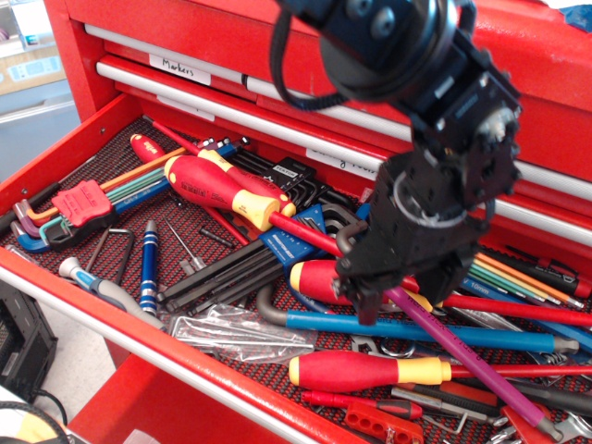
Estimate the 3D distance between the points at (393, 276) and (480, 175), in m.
0.105
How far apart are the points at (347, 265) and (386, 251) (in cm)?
2.6
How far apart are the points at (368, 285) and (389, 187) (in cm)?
6.1
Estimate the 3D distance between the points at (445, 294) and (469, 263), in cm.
3.4
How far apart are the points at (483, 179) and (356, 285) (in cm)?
10.5
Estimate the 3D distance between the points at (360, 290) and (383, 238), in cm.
3.5
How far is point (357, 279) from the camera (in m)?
0.329
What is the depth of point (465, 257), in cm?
34.7
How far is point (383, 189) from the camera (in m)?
0.320
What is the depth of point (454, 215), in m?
0.290
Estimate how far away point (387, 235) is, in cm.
33.2
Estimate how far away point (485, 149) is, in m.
0.237
